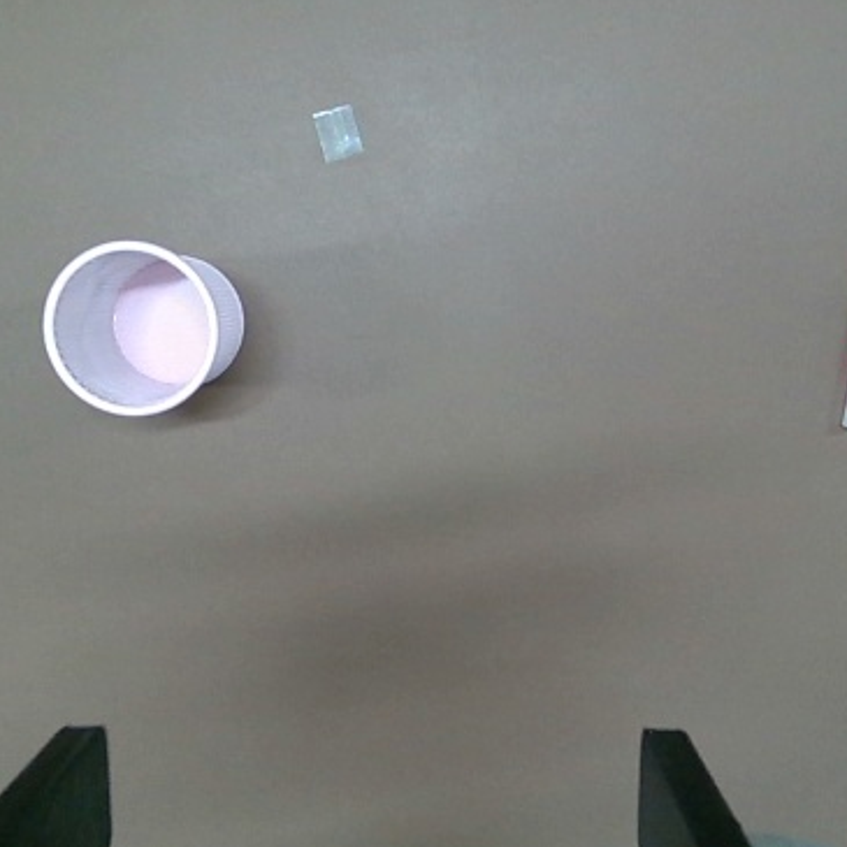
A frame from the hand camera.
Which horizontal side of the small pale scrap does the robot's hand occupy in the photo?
right
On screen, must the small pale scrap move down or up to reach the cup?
down
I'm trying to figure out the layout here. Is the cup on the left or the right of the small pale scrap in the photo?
left
